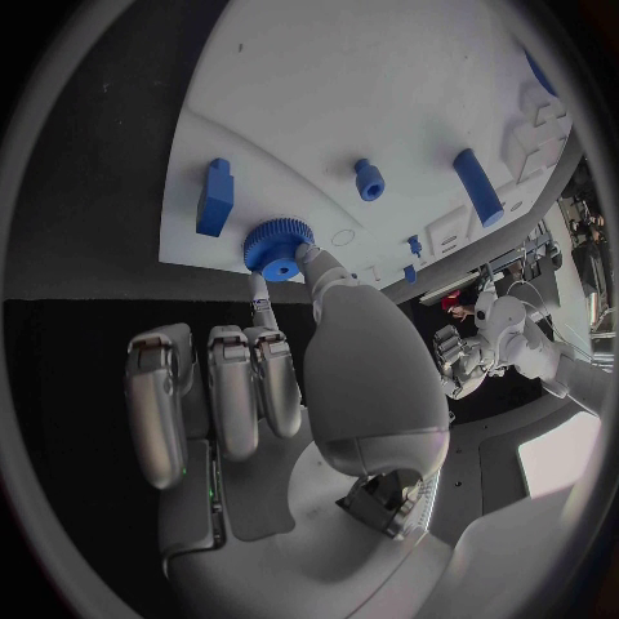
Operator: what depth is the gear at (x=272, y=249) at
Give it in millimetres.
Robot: Approx. 126mm
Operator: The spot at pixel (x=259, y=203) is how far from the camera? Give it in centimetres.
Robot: Approx. 9.8cm
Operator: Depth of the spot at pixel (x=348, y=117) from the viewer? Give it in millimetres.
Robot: Approx. 51mm
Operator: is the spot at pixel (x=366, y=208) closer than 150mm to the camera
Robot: Yes
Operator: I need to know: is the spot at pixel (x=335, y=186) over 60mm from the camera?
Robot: Yes
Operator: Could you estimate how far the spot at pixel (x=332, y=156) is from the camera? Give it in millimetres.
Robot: Approx. 67mm
